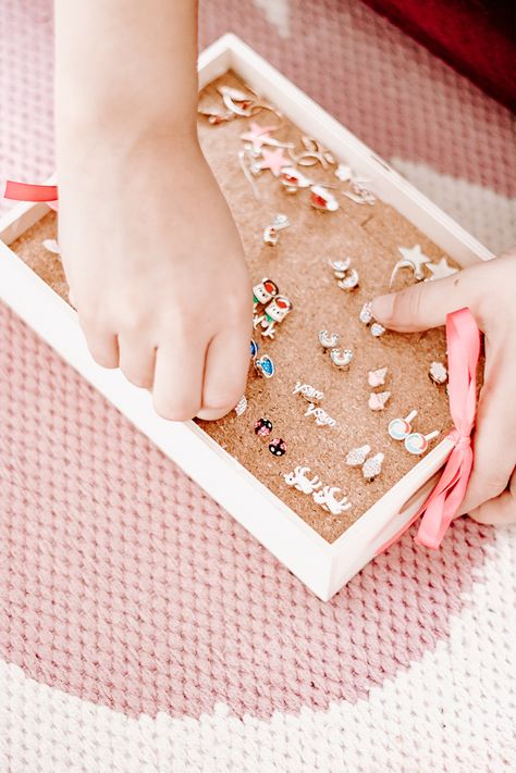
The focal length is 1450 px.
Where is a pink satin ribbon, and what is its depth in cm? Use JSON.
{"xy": [458, 435], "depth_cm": 60.4}
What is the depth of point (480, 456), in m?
0.608
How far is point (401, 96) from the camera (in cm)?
73.8
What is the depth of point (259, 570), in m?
0.633
